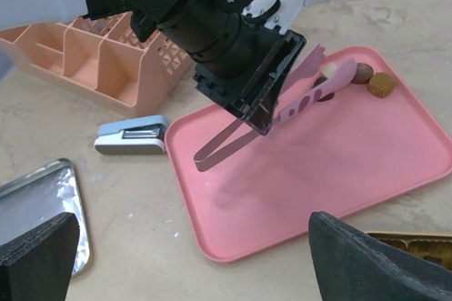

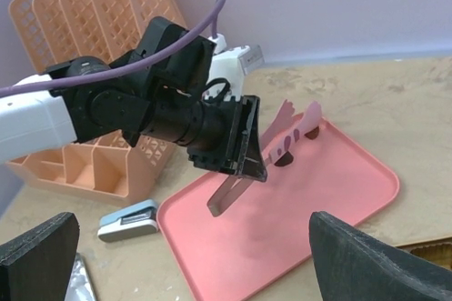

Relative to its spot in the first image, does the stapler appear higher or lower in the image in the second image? Lower
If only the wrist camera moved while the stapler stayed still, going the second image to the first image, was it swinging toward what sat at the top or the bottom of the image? The bottom
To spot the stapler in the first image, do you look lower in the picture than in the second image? No
